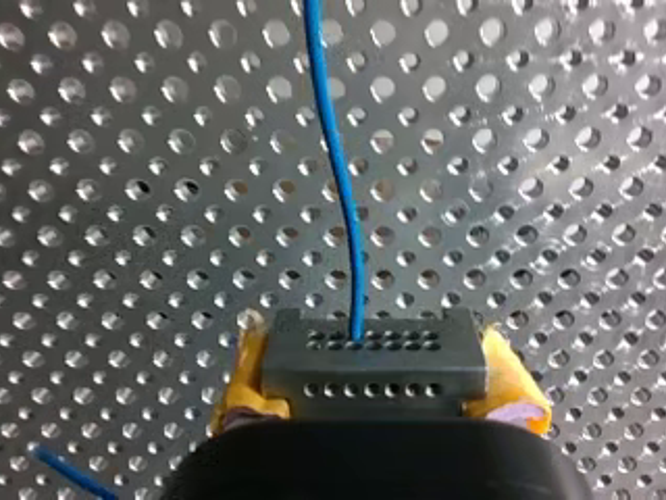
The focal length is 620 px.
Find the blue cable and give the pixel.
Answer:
[342,176]

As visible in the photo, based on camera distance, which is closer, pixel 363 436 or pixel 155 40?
pixel 363 436

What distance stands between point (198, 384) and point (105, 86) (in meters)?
0.136

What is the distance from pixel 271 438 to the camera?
0.082m

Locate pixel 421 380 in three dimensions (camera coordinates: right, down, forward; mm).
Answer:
(17, 24, 116)

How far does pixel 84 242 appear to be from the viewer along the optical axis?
273 mm

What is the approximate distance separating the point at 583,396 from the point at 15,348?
26.3cm

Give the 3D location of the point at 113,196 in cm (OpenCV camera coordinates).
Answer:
(-9.0, -2.2, 26.4)

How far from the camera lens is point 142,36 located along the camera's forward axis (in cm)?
24.1

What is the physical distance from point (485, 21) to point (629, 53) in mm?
56

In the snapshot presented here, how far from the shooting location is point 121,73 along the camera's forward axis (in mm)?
246

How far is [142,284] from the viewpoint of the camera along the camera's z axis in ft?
0.914

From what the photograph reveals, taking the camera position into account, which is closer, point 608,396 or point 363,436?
point 363,436

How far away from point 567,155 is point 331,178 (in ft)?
0.310

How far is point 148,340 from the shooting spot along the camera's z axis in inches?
11.38

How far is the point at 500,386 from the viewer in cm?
11.8

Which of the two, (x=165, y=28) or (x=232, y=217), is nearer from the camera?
(x=165, y=28)

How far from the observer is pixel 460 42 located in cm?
23.4

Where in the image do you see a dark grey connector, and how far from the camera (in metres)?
(373,361), 0.118 metres
